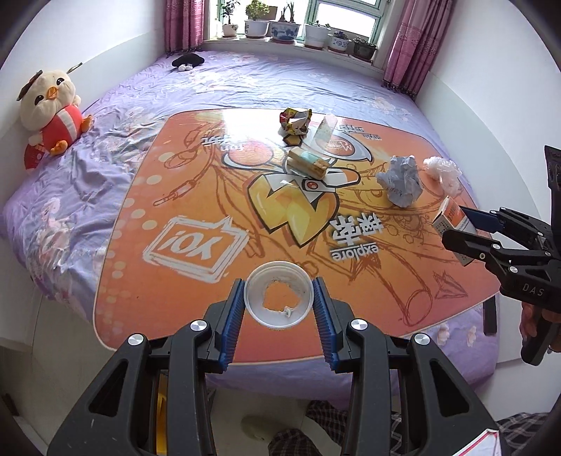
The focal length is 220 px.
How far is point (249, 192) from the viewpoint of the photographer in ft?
0.742

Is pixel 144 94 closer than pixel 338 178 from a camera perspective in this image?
No

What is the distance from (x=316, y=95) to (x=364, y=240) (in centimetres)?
106.8

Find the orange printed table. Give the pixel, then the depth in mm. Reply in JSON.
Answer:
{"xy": [196, 196], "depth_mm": 215}

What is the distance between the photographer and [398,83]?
3.774 ft

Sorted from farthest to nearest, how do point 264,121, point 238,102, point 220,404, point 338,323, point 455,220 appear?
1. point 238,102
2. point 220,404
3. point 264,121
4. point 455,220
5. point 338,323

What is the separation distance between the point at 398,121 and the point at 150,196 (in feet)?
4.165

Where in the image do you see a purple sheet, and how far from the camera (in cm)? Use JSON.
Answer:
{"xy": [245, 81], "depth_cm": 98.1}

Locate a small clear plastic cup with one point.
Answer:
(278,298)

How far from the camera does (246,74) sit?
104.1 cm

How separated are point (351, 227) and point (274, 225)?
0.081 meters

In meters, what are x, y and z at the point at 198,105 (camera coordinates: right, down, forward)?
(-0.358, -0.554, 0.786)

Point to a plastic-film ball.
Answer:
(443, 172)

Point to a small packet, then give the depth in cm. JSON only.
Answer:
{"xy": [309, 164], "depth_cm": 23.8}

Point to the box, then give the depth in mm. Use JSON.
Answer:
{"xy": [447, 216], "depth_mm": 135}

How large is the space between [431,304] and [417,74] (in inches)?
69.27

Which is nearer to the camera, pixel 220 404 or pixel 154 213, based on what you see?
pixel 154 213

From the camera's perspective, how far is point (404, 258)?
20.3 cm

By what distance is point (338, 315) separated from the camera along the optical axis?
83 mm

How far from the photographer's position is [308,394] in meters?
0.325

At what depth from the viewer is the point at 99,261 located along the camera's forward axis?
37.2 cm

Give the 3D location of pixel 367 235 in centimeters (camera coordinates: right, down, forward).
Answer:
(9.3, 0.5, 21.3)

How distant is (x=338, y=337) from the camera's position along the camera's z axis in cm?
7.1
